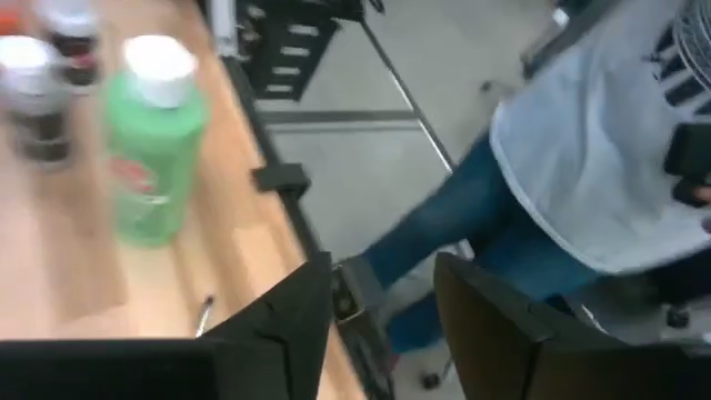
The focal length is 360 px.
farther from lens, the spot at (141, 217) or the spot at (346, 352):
the spot at (346, 352)
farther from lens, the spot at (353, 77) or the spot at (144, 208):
the spot at (353, 77)
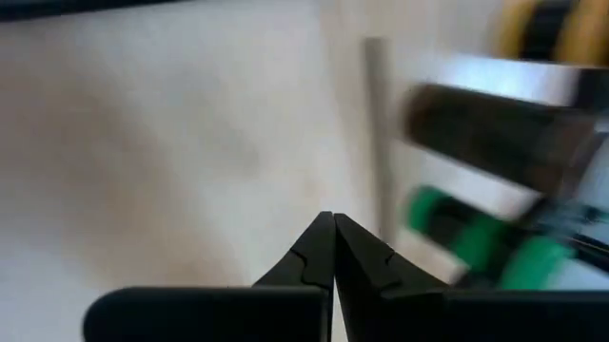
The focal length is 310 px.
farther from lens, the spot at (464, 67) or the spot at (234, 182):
the spot at (464, 67)
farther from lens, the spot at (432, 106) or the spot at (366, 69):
the spot at (432, 106)
